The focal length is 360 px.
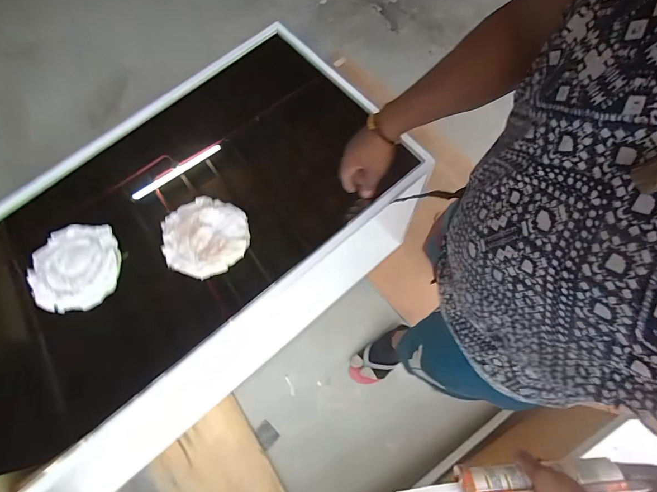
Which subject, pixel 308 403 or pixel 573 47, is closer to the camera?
pixel 573 47

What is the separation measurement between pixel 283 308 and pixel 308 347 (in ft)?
0.532

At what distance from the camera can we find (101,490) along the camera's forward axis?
1.144 metres

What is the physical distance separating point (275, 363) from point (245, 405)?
0.542 ft

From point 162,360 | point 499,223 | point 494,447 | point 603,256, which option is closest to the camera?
point 603,256

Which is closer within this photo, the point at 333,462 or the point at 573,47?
the point at 573,47

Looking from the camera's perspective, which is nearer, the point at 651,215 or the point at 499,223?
the point at 651,215

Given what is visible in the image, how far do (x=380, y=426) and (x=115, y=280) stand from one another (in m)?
0.914

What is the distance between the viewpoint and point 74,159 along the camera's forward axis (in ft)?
2.953

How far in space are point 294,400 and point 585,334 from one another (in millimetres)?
1126

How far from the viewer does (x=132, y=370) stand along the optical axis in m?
2.081

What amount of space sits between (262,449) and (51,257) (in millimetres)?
859

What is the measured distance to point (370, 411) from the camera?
1208 millimetres

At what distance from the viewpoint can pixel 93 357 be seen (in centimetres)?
201.7

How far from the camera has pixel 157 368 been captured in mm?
2130

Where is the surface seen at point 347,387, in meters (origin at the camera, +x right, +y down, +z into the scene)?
(0.065, 0.481, 1.243)

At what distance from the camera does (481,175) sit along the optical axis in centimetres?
37.9

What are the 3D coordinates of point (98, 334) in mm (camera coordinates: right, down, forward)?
(-1324, 503, 2074)

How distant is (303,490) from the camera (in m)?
1.149

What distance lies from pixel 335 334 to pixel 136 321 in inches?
58.93

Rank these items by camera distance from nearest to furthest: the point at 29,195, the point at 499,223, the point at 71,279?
the point at 499,223 < the point at 71,279 < the point at 29,195

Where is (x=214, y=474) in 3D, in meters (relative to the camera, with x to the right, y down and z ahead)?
(-0.365, 0.729, 1.174)

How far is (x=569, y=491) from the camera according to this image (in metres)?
0.453
